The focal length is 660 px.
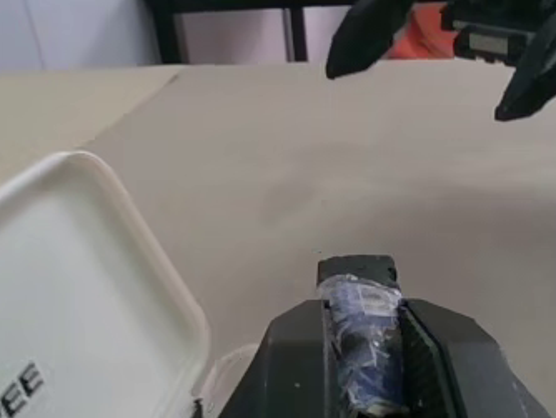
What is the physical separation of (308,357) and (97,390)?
12.6cm

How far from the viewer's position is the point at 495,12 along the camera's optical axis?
0.284 meters

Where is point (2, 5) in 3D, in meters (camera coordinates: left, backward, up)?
(0.358, -0.906, 0.263)

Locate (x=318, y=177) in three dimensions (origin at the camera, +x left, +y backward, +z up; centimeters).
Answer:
(-2.6, -41.6, 1.9)

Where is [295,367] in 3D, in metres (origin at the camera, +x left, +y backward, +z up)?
(-0.002, -0.073, -0.018)

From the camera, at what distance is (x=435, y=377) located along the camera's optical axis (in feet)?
0.238

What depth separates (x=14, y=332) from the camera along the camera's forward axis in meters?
0.163

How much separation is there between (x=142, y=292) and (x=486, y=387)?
0.158m

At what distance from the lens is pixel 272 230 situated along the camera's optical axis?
0.351 m

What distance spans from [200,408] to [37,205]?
0.083 meters

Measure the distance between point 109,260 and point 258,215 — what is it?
0.566 ft

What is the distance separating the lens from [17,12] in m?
0.925

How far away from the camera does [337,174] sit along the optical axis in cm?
41.6

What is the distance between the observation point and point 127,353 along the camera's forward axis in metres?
0.198

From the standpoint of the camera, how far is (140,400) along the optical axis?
7.71 inches

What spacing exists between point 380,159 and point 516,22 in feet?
0.536

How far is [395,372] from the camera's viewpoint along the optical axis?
3.33 inches
